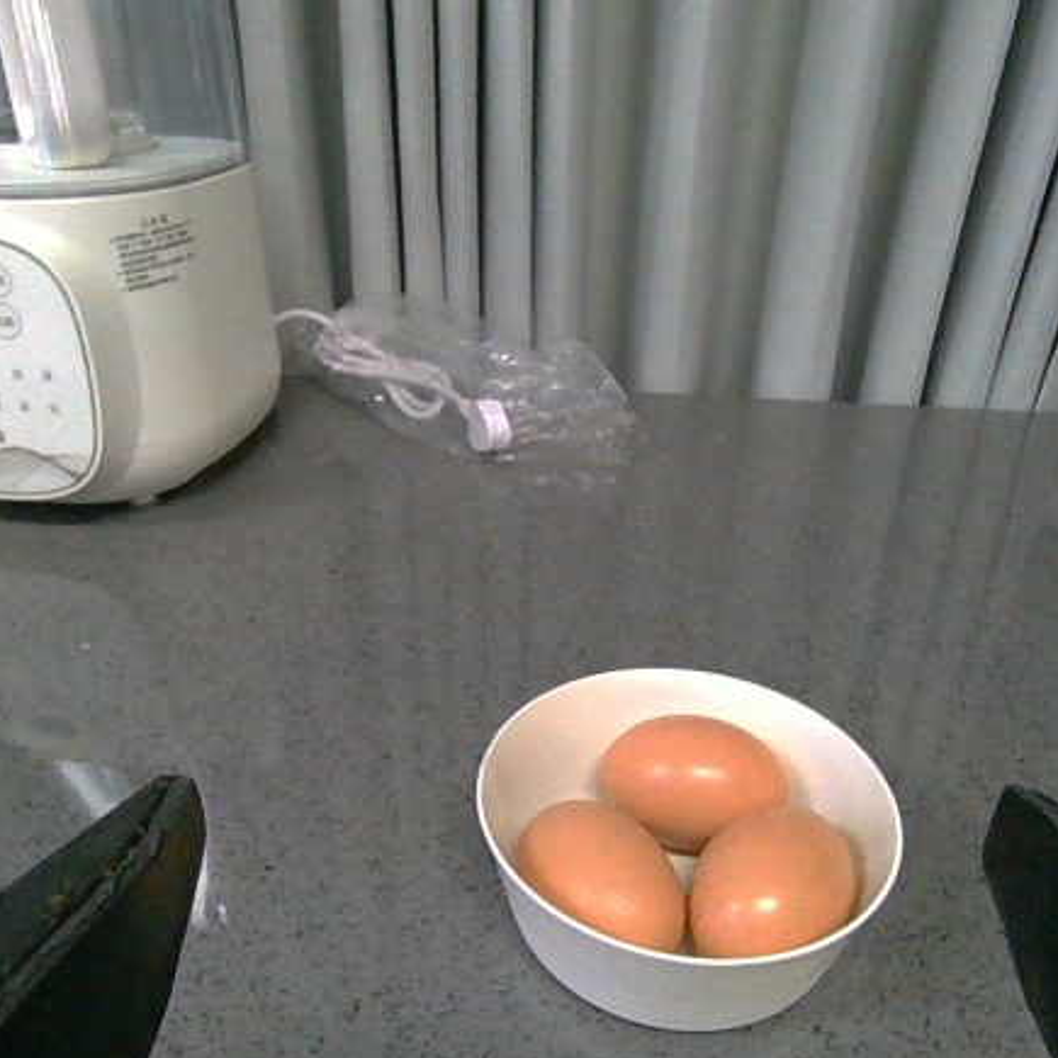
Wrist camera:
depth of the white bowl near 538,764
Use meters.
Answer:
0.301 m.
Tell me how wide the white bowl near 538,764 is. Use meters.
Answer:
0.113 m.
How far apart are the egg near 582,857 and the white bowl near 538,764 in real space, point to point, in meters?
Answer:
0.048 m.
